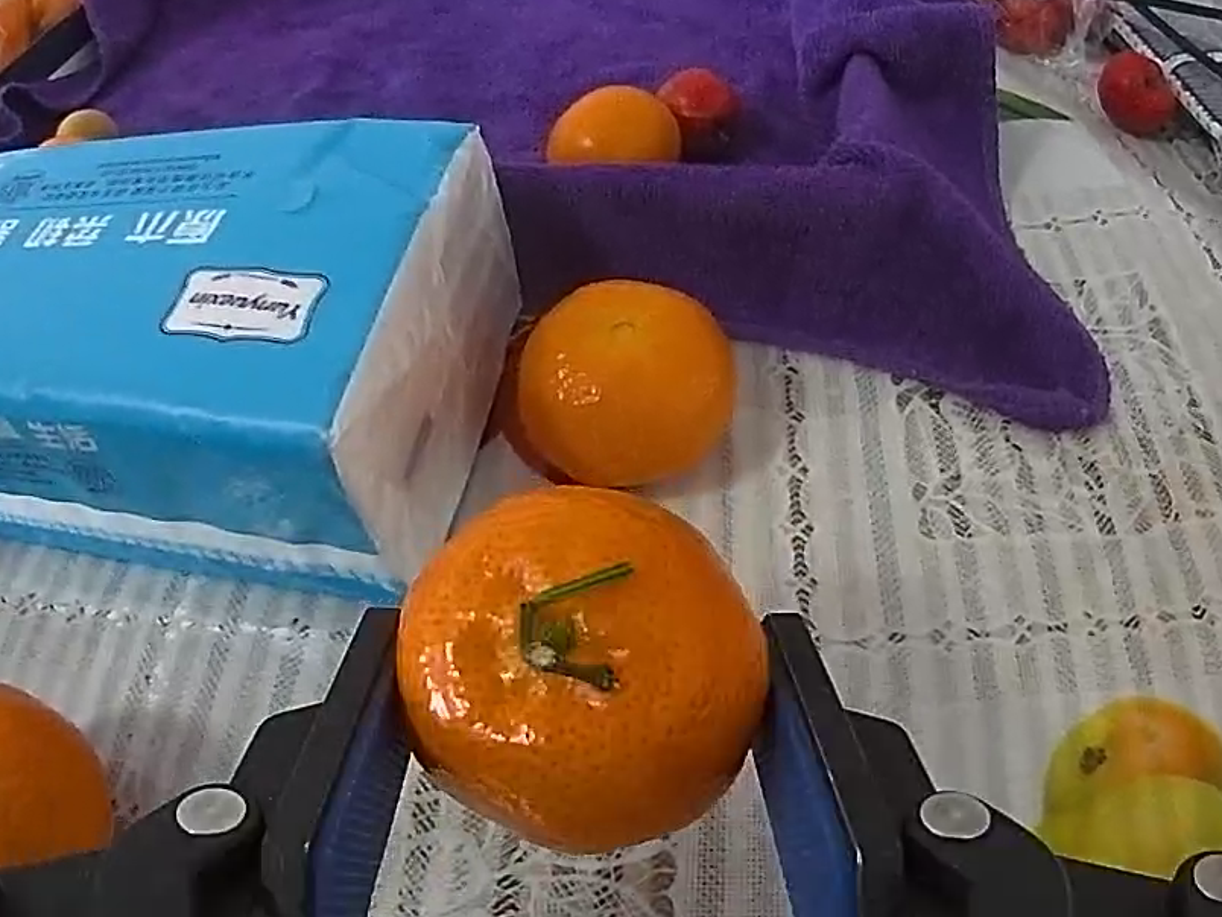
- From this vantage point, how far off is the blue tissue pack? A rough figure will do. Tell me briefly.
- Approximately 14 cm.
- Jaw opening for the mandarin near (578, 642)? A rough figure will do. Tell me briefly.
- About 4 cm.
